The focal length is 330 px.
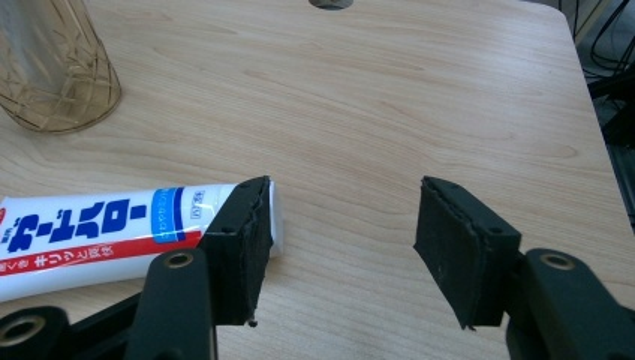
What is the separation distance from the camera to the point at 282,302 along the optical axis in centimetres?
15.8

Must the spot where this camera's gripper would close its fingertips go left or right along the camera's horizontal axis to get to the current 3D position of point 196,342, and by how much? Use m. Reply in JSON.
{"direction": "left", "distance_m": 0.027}

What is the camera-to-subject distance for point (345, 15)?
1.102 feet

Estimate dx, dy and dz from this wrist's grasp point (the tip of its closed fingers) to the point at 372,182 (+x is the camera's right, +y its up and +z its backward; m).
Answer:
(0.026, 0.005, -0.093)

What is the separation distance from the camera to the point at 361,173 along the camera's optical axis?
0.21 m

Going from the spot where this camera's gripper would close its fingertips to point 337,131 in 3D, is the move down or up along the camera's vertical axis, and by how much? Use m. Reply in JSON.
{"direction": "up", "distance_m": 0.041}

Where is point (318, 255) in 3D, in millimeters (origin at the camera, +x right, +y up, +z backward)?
(1, -41, -174)

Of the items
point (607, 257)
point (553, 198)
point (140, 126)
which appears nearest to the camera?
point (607, 257)

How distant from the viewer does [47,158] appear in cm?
20.7

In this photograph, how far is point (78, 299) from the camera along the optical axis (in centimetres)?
15.5

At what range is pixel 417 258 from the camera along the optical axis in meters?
0.17

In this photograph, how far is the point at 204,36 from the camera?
0.990 ft

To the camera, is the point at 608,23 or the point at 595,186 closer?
the point at 595,186

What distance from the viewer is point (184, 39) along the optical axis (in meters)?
0.30

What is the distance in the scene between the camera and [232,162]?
0.21 m

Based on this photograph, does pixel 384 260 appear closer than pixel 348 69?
Yes

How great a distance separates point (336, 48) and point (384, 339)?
9.60 inches

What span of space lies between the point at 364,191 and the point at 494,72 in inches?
7.16

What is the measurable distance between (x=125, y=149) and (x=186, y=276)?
187 millimetres

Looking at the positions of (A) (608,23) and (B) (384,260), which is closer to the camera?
(B) (384,260)

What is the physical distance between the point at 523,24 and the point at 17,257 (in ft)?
1.47

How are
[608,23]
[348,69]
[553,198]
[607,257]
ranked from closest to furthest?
[607,257] < [553,198] < [348,69] < [608,23]

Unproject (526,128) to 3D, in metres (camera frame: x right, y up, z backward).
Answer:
(0.157, 0.038, -0.242)

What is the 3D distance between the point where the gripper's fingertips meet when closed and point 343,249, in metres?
0.07

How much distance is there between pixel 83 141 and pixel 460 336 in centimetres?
25.4

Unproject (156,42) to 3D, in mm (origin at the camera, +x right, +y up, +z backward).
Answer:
(-145, 124, -293)

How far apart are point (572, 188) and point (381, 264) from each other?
14.2 cm
